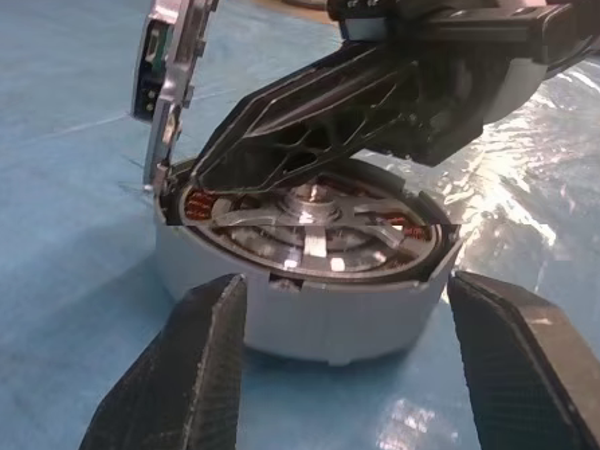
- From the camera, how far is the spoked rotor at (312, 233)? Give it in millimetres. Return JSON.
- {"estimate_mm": 152}
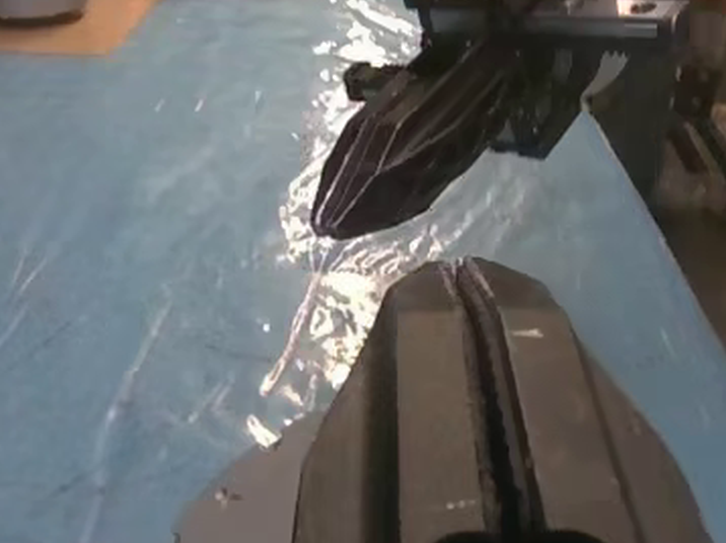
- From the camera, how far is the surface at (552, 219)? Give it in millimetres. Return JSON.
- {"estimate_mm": 408}
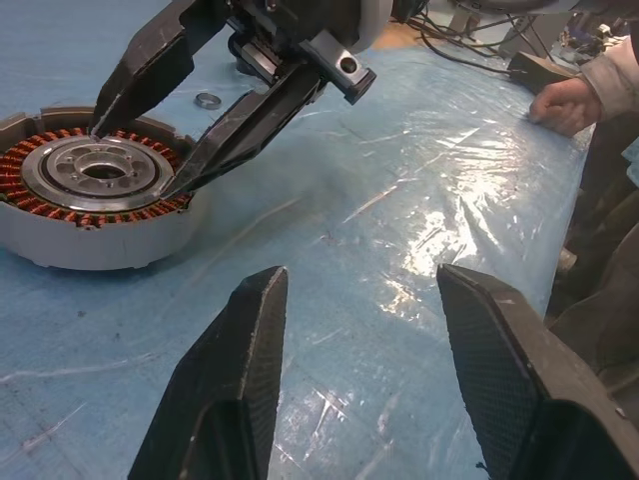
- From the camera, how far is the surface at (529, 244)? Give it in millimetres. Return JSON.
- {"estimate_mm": 303}
